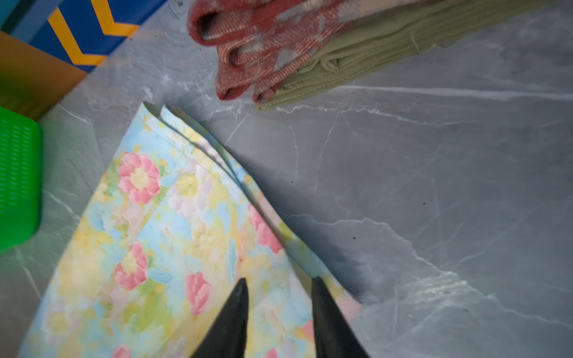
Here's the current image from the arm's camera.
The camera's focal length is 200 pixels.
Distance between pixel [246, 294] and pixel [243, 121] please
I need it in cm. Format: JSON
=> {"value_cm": 14.2}
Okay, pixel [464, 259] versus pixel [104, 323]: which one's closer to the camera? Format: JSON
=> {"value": "pixel [464, 259]"}
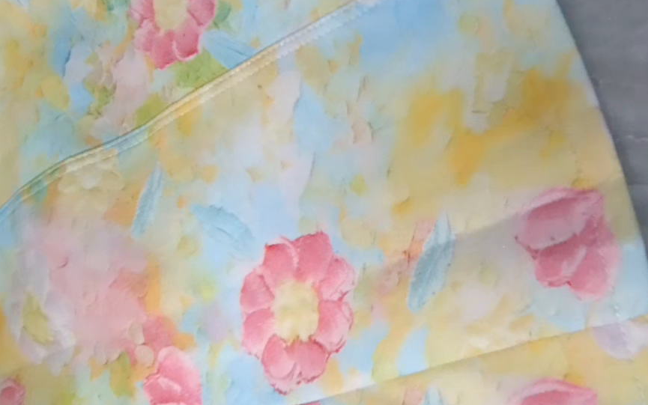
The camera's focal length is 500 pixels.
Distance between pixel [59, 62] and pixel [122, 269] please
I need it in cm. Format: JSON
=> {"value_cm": 9.4}
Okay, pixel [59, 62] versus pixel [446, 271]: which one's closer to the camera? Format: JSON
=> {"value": "pixel [446, 271]"}
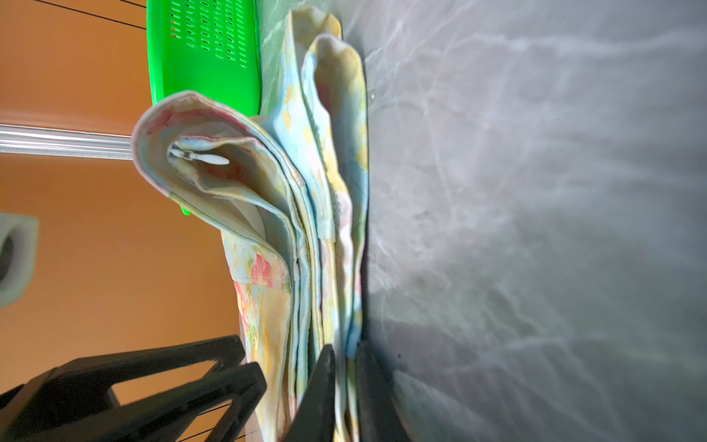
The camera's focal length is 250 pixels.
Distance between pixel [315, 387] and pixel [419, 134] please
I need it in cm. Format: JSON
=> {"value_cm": 7.5}
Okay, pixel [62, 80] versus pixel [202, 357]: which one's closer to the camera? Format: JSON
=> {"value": "pixel [202, 357]"}
